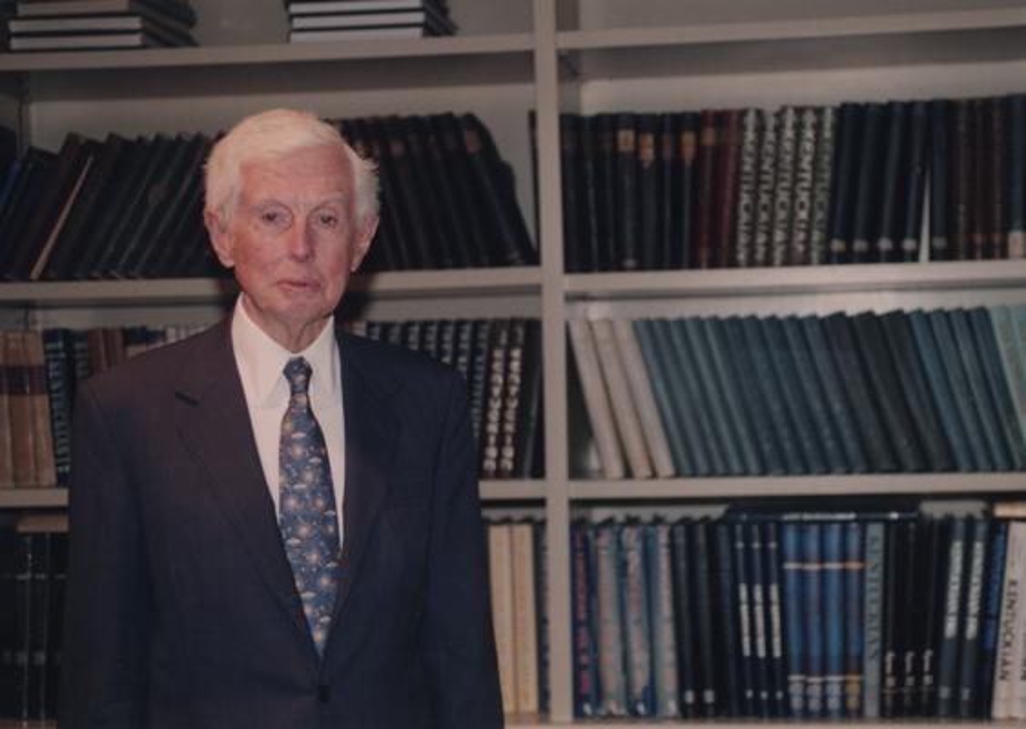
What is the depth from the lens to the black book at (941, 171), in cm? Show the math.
Edge pixels: (940, 101), (938, 260)
Physical size parallel to the image plane ≈ 26.1 cm
Size in pixels = √((940 - 938)² + (260 - 101)²) = 159 px
Focal length ≈ 1590 px
Distance = focal length × physical size / size in pixels = 1590 × 26.1 / 159 = 261.0 cm
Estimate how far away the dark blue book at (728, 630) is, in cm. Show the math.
Edge pixels: (717, 523), (736, 717)
Physical size parallel to the image plane ≈ 32.0 cm
Size in pixels = √((736 - 717)² + (717 - 523)²) = 195 px
Distance = focal length × physical size / size in pixels = 1590 × 32.0 / 195 = 260.9 cm
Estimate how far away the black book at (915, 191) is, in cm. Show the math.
Edge pixels: (921, 101), (909, 261)
Physical size parallel to the image plane ≈ 26.2 cm
Size in pixels = √((921 - 909)² + (261 - 101)²) = 160 px
Distance = focal length × physical size / size in pixels = 1590 × 26.2 / 160 = 260.4 cm
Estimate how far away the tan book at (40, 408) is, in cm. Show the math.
Edge pixels: (32, 330), (46, 487)
Physical size parallel to the image plane ≈ 27.1 cm
Size in pixels = √((46 - 32)² + (487 - 330)²) = 158 px
Distance = focal length × physical size / size in pixels = 1590 × 27.1 / 158 = 272.7 cm
